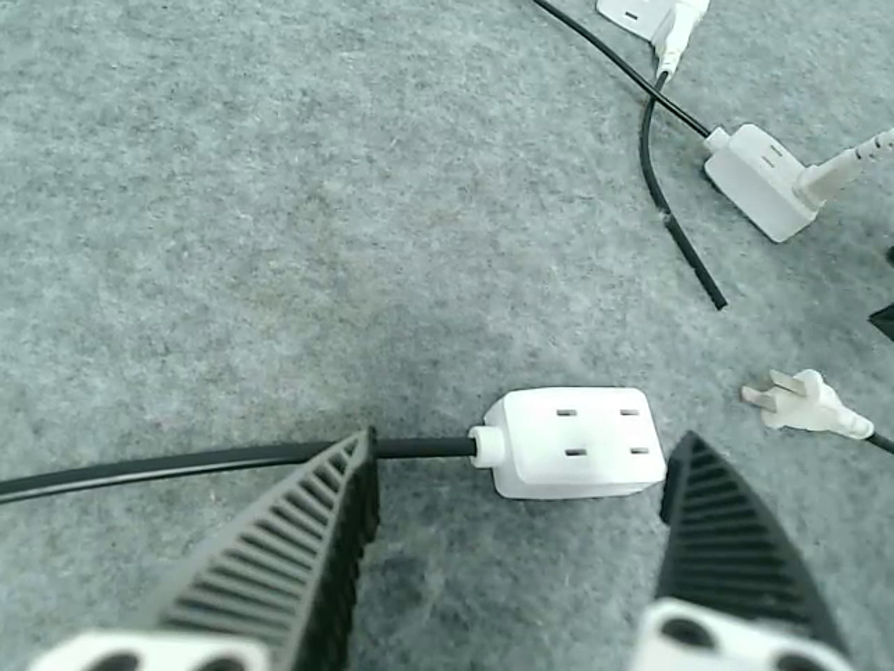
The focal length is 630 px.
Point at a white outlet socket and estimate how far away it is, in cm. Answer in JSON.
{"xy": [573, 445], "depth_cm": 17.8}
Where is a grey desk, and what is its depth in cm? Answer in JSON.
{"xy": [211, 210], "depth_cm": 19.9}
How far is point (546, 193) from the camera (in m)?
0.25
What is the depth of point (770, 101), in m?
0.33
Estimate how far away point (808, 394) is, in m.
0.22
